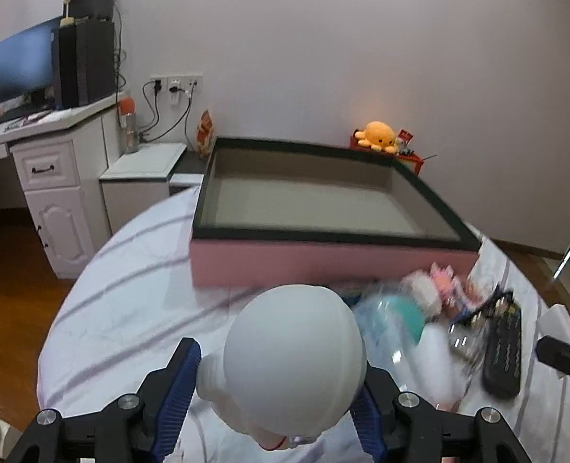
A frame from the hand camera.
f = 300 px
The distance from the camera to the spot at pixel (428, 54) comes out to 119 cm.
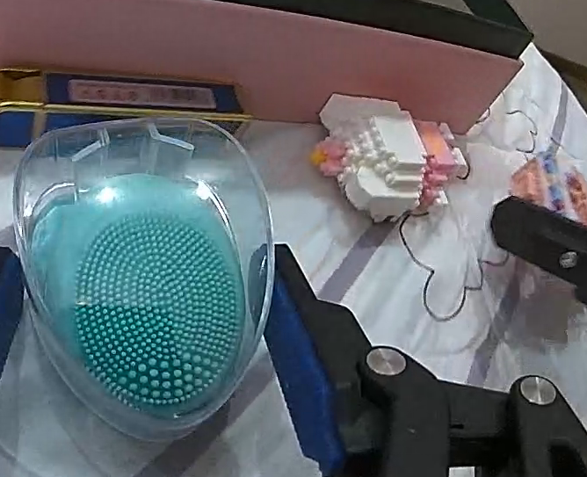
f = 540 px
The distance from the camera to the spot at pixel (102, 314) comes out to 10 cm.
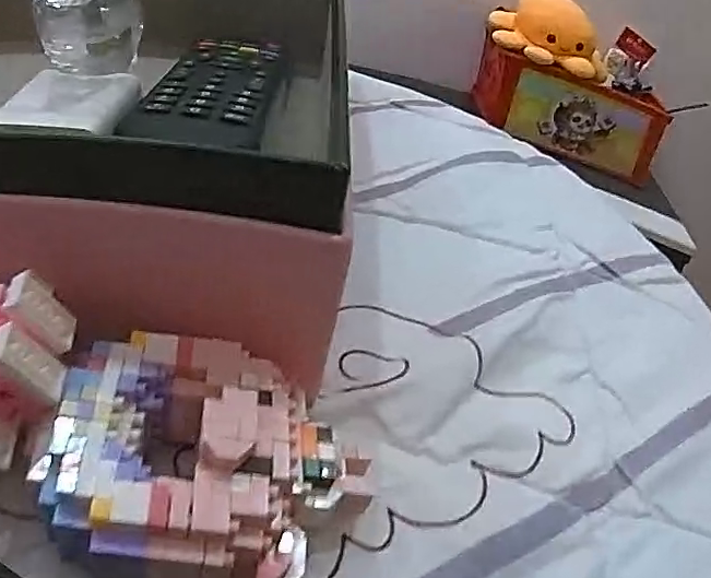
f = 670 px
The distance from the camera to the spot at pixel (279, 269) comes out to 13 cm.
